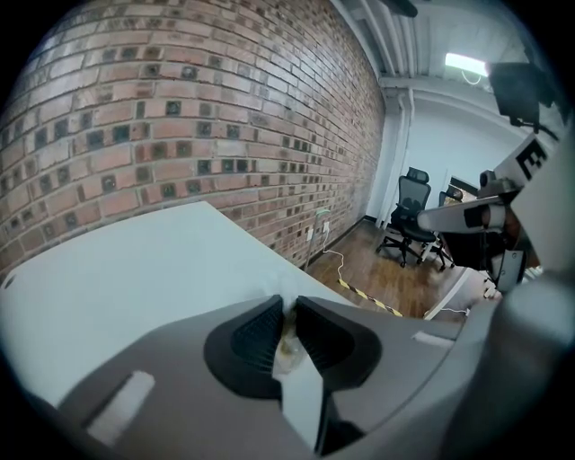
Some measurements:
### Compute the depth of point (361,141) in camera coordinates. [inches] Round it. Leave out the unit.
48

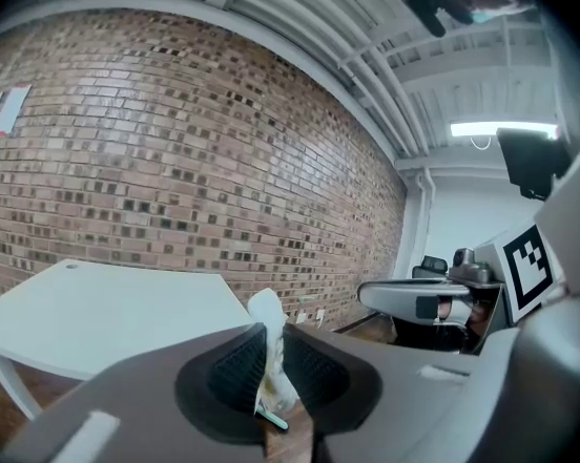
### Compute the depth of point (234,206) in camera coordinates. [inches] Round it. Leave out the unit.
32

